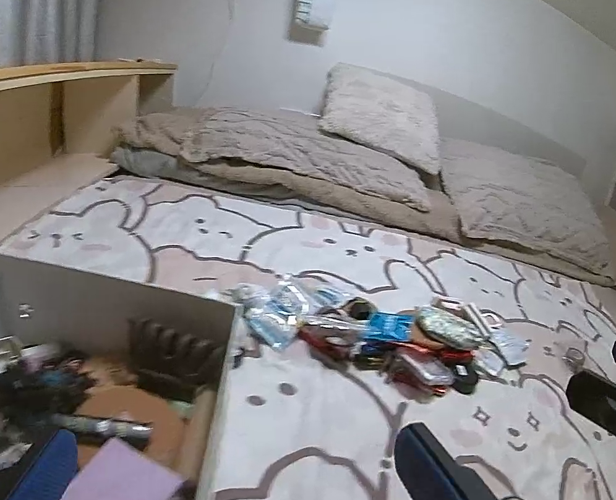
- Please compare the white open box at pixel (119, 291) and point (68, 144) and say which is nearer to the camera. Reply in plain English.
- Looking at the white open box at pixel (119, 291) and point (68, 144), the camera sits closer to the white open box at pixel (119, 291).
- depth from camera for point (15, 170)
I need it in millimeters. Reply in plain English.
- Point (15, 170) appears at a camera distance of 768 mm.
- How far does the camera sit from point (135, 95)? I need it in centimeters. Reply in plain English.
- Point (135, 95) sits 94.8 cm from the camera.
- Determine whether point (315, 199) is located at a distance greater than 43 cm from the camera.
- Yes.
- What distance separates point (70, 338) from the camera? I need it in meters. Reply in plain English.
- The depth of point (70, 338) is 0.328 m.
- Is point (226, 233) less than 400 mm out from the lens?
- No.
